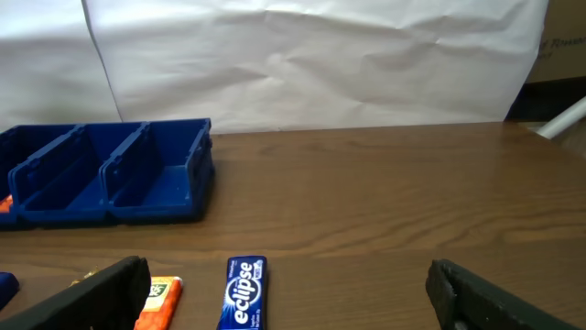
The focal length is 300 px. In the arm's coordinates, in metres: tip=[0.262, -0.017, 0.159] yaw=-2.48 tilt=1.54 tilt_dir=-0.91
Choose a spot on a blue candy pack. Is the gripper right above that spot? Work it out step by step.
Blue candy pack: pixel (243, 293)
Going straight down, the gripper lands: below the image
Offset right in the image: about -0.047 m
Offset up in the image: about 0.099 m
Image right, in the arm's axes = (cos(yaw), sin(yaw)) = (cos(-2.48), sin(-2.48)) = (-0.789, -0.614)
Image up, in the arm's axes = (-sin(yaw), cos(yaw)) = (0.614, -0.789)
Move = offset right * image right + offset up * image up = -0.047 * (-0.789, -0.614) + 0.099 * (0.614, -0.789) = (0.098, -0.049) m
New position = tip + move = (0.262, -0.017) + (0.098, -0.049) = (0.360, -0.066) m
Length of the move = sqrt(0.098^2 + (-0.049)^2) = 0.110 m
Lined up (within 0.02 m)? 0.110 >= 0.02, so no
